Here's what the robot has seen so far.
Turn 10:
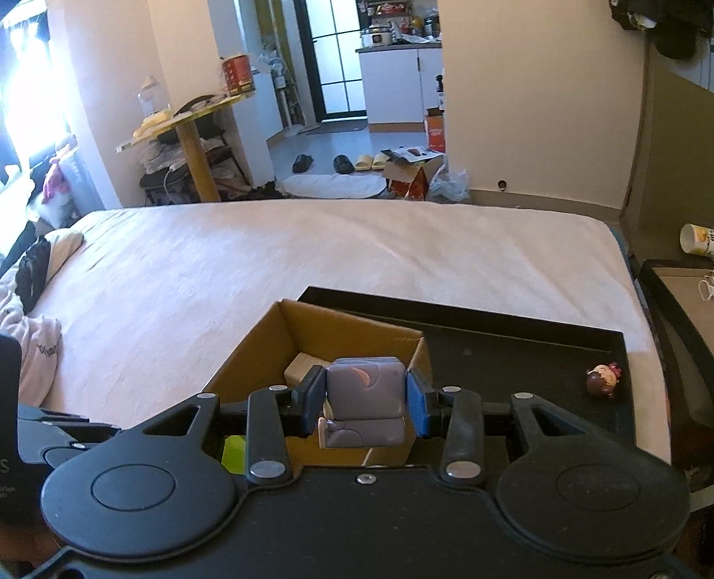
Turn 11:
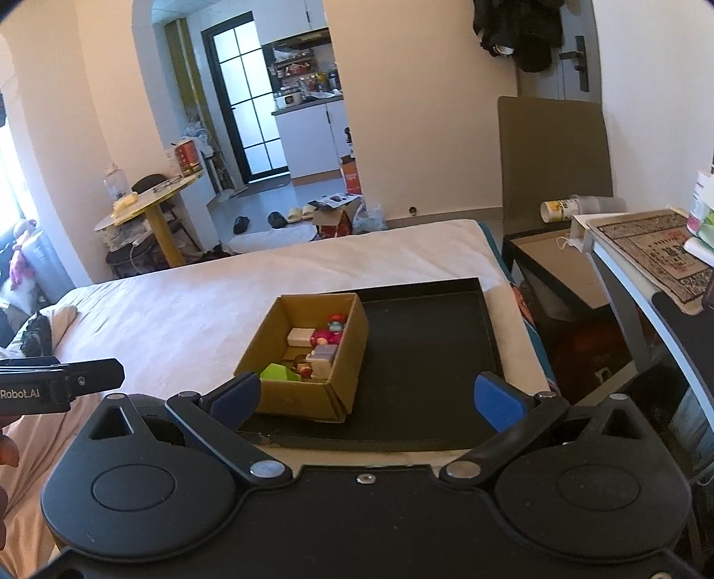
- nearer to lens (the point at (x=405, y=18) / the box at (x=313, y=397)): the box at (x=313, y=397)
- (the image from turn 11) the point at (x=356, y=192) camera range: 2407 mm
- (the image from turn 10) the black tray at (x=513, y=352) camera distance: 358 mm
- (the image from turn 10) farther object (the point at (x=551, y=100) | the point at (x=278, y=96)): the point at (x=278, y=96)
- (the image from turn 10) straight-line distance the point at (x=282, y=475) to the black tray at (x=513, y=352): 359 mm
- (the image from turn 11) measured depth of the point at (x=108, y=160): 1622 mm
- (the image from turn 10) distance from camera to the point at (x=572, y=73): 979 mm
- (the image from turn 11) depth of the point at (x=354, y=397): 508 mm
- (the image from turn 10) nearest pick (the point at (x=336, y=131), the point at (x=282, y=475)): the point at (x=282, y=475)
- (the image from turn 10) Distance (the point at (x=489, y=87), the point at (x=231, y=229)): 1219 mm
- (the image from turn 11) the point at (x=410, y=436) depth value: 433 mm
